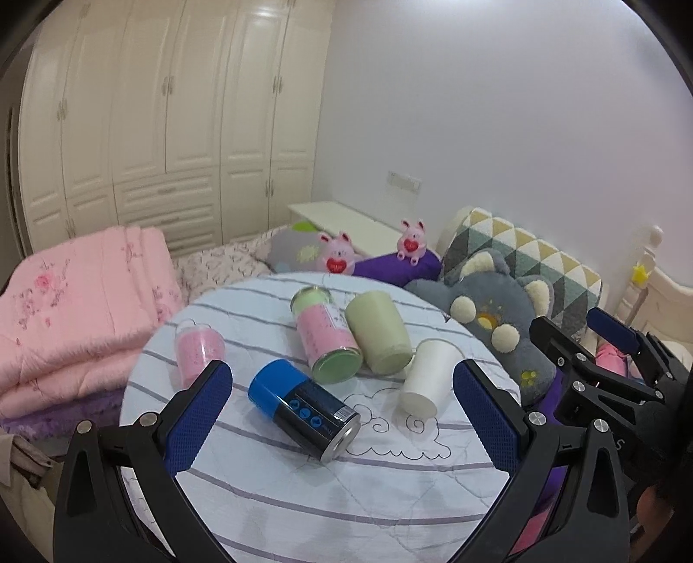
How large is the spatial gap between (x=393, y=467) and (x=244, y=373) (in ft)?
0.701

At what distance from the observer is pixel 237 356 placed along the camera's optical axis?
1.109ft

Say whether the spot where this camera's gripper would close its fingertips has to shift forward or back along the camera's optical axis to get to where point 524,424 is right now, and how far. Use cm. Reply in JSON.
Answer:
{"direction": "back", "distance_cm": 7.0}

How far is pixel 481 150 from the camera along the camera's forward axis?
3.238 ft

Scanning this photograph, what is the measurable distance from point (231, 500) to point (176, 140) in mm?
1877

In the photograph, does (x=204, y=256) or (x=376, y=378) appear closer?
(x=376, y=378)

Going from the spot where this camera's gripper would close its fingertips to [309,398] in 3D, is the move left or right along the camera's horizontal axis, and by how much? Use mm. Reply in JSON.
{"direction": "left", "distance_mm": 30}

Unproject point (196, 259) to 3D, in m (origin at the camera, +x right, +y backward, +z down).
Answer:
(-0.818, -1.365, -0.146)

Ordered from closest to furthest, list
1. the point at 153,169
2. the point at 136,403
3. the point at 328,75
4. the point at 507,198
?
the point at 136,403, the point at 507,198, the point at 153,169, the point at 328,75

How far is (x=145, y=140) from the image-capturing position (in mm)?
1170

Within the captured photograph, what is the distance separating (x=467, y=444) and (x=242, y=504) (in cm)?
26.0

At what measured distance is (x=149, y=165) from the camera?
1272 mm

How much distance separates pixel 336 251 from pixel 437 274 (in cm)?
48.7

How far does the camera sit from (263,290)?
47.3 cm

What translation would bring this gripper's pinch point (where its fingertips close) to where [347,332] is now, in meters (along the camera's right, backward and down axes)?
(0.009, -0.198, 0.024)

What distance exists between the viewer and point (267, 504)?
0.595 feet

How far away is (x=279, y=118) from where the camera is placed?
5.457ft

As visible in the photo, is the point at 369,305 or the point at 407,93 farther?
the point at 407,93

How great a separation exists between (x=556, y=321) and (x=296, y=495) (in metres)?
0.936

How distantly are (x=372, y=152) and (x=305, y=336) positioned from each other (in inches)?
59.44

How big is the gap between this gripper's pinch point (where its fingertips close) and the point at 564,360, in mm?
122

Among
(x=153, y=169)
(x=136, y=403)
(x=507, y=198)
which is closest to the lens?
(x=136, y=403)

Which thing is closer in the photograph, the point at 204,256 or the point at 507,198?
the point at 507,198

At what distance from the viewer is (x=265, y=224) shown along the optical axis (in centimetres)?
205.3

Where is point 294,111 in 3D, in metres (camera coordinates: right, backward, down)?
(-0.347, -1.688, -1.310)

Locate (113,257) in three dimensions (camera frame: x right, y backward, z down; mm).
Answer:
(-928, -794, -113)

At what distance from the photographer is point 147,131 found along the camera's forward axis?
114.8cm
